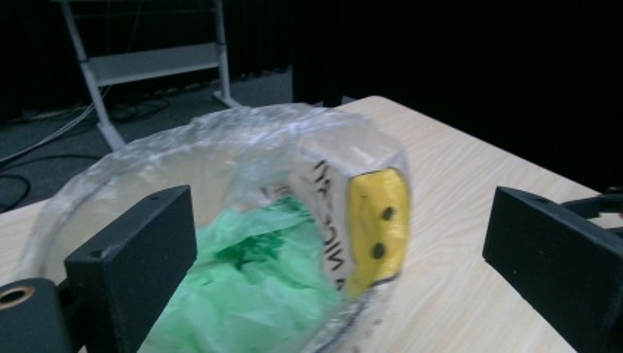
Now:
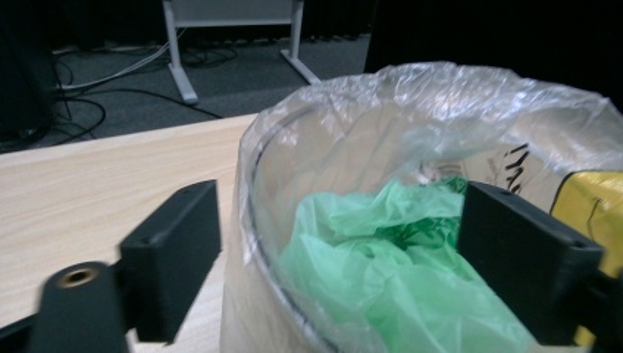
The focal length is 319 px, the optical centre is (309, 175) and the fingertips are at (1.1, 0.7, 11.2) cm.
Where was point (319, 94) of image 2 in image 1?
[135, 151]
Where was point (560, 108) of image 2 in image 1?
[333, 128]
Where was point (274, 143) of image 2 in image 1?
[91, 200]
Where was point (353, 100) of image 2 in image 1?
[164, 151]
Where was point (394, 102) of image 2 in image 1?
[198, 146]
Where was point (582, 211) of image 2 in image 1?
[358, 207]
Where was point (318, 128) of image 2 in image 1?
[137, 180]
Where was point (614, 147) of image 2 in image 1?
[387, 151]
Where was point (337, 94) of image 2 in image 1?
[151, 148]
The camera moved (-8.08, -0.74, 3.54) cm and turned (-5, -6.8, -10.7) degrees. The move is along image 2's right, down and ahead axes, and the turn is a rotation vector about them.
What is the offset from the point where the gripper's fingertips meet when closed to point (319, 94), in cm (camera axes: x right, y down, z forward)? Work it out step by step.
Same point in image 1: (135, 151)
Lens distortion: small
Without the rotation = (135, 151) rotated by (5, 6.8, 10.7) degrees = (189, 98)
Shift in x = 189 - 319 = -130 px
Pixels from centre = 189 - 309 = -120 px
Depth = (focal length * move right - pixels from centre * move ahead) / shift = (319 * (-8.08) - (-120) * 3.54) / (-130) = (-2577.52 - (-424.8)) / (-130) = -2152.72 / (-130) = 16.6 cm
Right of the camera = (x - centre x) * depth / focal length = (319 - 309) * 16.6 / 319 = 0.5 cm
Down from the camera = (y - centre y) * depth / focal length = (94 - 175) * 16.6 / 319 = -4.2 cm
From the fingertips = (right, down, depth) - fingertips = (0.5, -4.2, 16.6) - (1.1, 0.7, 11.2) = (-0.6, -4.9, 5.4) cm
Would closing now pinch that exact spot? no
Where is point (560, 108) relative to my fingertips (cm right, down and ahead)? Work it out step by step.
Same point in image 1: (333, 128)
Lens distortion: small
Without the rotation = (333, 128) rotated by (5, 6.8, 10.7) degrees = (383, 107)
Shift in x = 383 - 560 = -177 px
Pixels from centre = 383 - 309 = 74 px
Depth = (focal length * move right - pixels from centre * move ahead) / shift = (319 * (-8.08) - 74 * 3.54) / (-177) = (-2577.52 - 261.96) / (-177) = -2839.48 / (-177) = 16.0 cm
Right of the camera = (x - centre x) * depth / focal length = (560 - 309) * 16.0 / 319 = 12.6 cm
Down from the camera = (y - centre y) * depth / focal length = (108 - 175) * 16.0 / 319 = -3.4 cm
From the fingertips = (right, down, depth) - fingertips = (12.6, -3.4, 16.0) - (1.1, 0.7, 11.2) = (11.5, -4.1, 4.8) cm
Would closing now pinch that exact spot? no
